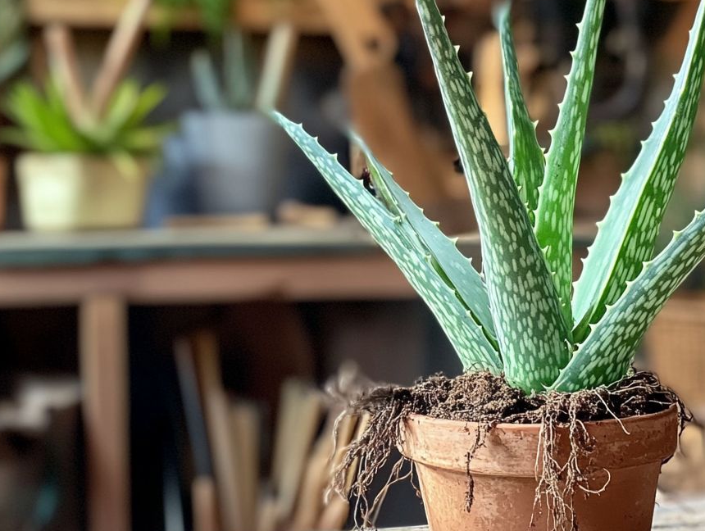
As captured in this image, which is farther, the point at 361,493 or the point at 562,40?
the point at 562,40

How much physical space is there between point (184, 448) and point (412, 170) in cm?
81

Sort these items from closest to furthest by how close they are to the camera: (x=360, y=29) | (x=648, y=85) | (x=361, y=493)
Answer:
(x=361, y=493) < (x=360, y=29) < (x=648, y=85)

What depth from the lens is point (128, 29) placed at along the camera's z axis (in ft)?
7.92

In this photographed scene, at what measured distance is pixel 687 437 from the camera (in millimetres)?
2682

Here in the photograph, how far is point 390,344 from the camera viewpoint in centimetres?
251

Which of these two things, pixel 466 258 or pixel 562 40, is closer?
pixel 466 258

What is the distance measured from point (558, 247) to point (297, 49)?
2.16m

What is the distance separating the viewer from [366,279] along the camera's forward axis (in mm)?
2115

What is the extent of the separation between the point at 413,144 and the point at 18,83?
96 cm

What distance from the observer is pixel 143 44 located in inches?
108

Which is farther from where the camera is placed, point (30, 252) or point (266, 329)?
point (266, 329)

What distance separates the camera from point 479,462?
26.2 inches

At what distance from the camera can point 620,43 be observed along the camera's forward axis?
285 cm

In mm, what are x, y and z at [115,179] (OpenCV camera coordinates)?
(-442, -161, 2239)

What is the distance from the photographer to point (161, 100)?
108 inches

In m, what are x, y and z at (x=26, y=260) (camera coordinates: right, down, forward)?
(-0.54, -0.01, 1.97)

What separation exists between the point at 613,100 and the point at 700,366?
640mm

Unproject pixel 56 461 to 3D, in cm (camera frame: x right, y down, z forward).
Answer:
(-50, 33, 205)

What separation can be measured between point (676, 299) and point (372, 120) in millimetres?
1011

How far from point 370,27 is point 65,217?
708 mm

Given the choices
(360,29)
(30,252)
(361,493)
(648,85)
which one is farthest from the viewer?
(648,85)

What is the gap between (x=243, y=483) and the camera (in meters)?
2.27
